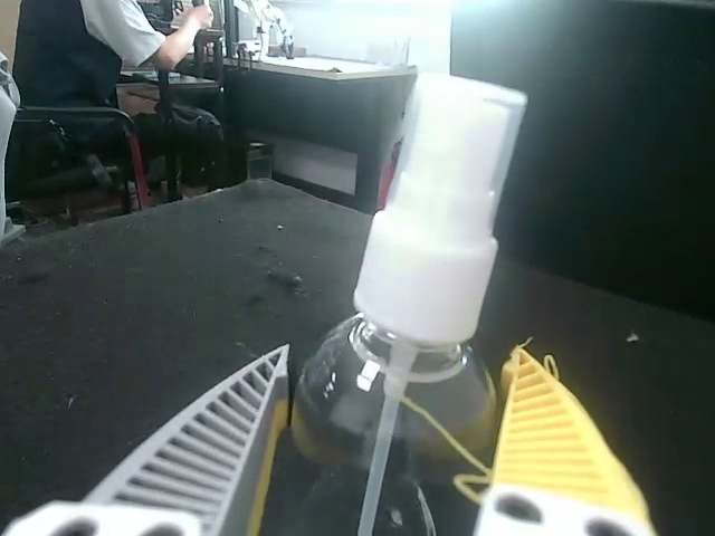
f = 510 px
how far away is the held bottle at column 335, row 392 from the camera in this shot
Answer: 10.3 cm, roughly.
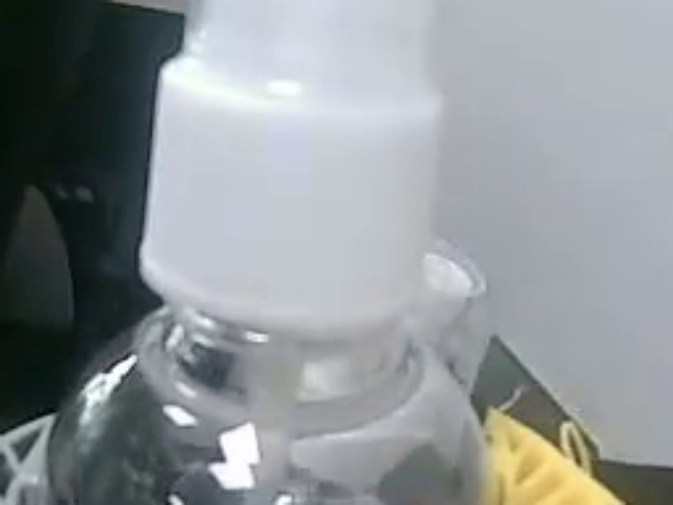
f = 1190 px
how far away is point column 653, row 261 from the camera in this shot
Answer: 112.9 cm, roughly.
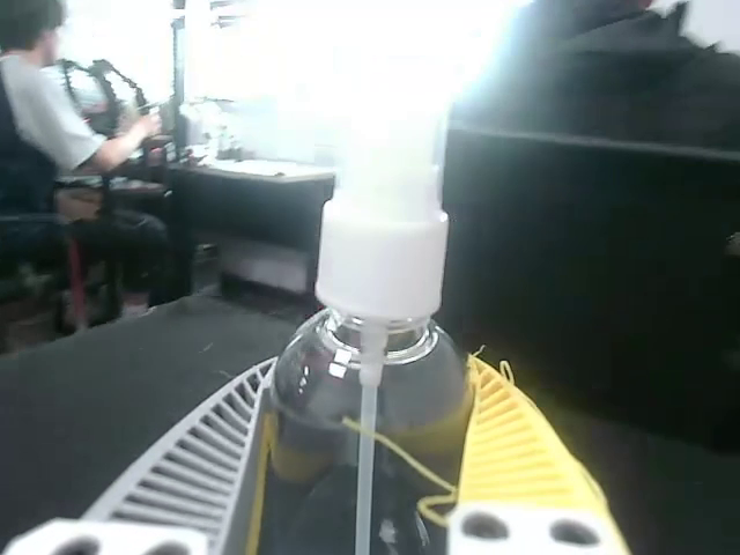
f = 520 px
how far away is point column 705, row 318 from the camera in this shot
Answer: 46.0 cm, roughly.
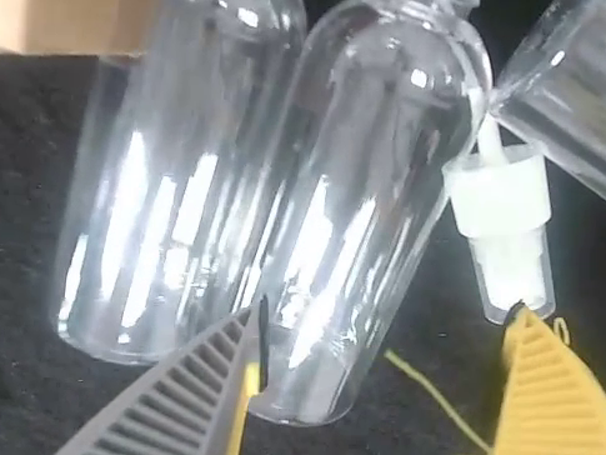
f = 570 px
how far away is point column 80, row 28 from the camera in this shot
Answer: 12.5 cm, roughly.
